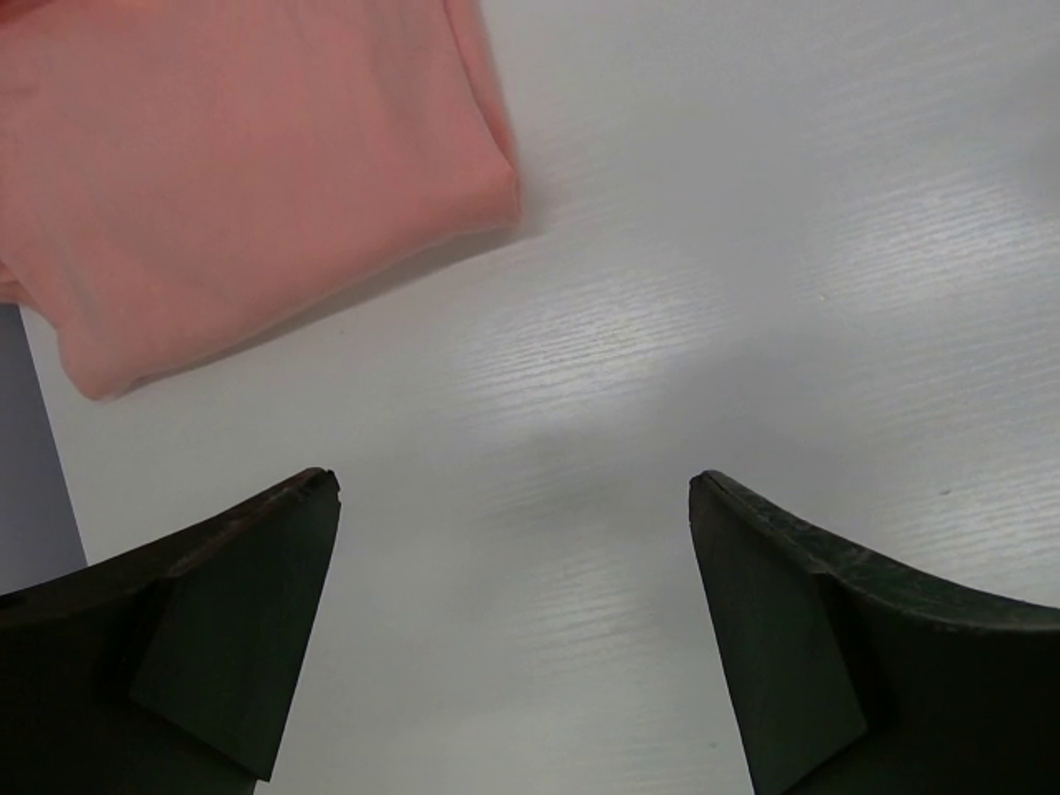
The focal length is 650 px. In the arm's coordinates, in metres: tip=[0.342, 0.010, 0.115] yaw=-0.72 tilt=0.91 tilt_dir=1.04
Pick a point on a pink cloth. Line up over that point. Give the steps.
Pink cloth: at (216, 161)
Where the gripper would land: (581, 447)
Gap right in the image ~ -0.124 m
Gap up in the image ~ 0.104 m
Image right, in the arm's axes = (cos(yaw), sin(yaw)) = (cos(-0.72), sin(-0.72)) = (0.752, -0.659)
Image up, in the arm's axes = (-sin(yaw), cos(yaw)) = (0.659, 0.752)
Move = gap right * image right + gap up * image up = -0.124 * (0.752, -0.659) + 0.104 * (0.659, 0.752) = (-0.025, 0.160) m
New position = tip + move = (0.342, 0.010) + (-0.025, 0.160) = (0.317, 0.170) m
Length of the move = sqrt((-0.025)**2 + 0.160**2) = 0.162 m
Already lined up (within 0.02 m)? 0.162 >= 0.02, so no
